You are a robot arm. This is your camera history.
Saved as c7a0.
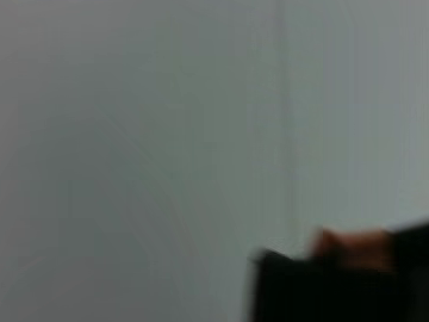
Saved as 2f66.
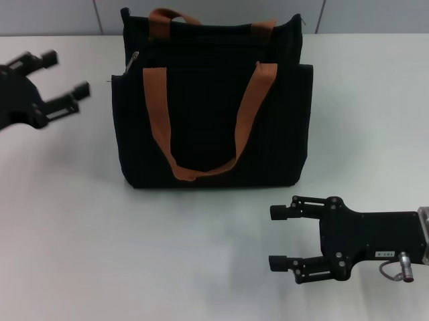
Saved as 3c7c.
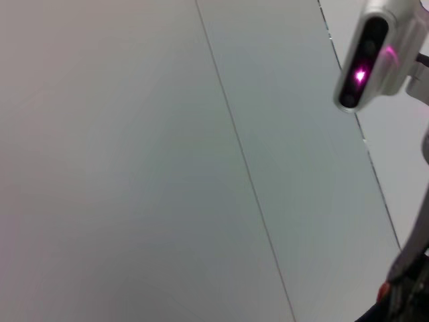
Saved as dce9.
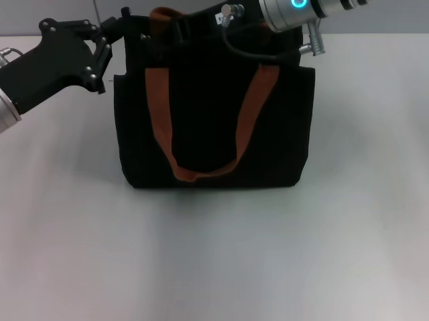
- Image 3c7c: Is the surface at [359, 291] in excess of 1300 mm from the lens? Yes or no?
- no
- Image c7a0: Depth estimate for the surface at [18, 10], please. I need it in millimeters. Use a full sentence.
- Judging by eye, the surface at [18, 10] is 435 mm from the camera.
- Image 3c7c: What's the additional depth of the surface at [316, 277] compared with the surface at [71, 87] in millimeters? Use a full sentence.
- The surface at [316, 277] is more remote from the camera than the surface at [71, 87] by 193 mm.
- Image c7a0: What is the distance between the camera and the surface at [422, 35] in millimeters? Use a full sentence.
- The surface at [422, 35] has a depth from the camera of 762 mm.
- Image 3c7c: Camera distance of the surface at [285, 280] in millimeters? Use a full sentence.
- The camera sees the surface at [285, 280] at a depth of 568 mm.
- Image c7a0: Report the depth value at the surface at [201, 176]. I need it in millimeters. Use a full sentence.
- The depth at the surface at [201, 176] is 553 mm.
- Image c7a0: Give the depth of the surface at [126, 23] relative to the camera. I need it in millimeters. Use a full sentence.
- The depth at the surface at [126, 23] is 490 mm.
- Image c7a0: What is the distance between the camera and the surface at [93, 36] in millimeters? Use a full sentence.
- The z-distance from the camera to the surface at [93, 36] is 473 mm.
